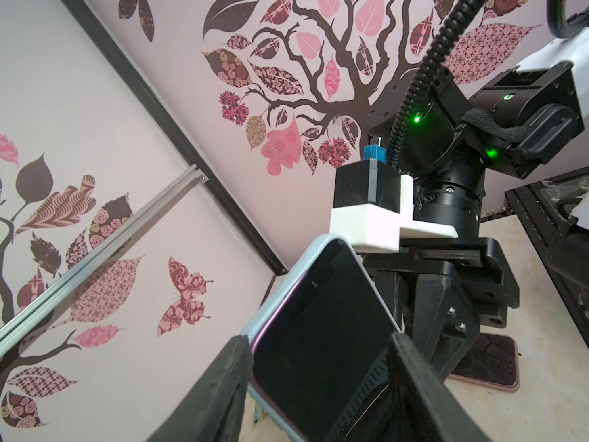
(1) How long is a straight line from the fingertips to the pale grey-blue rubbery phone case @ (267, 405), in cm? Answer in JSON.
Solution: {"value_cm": 3.0}
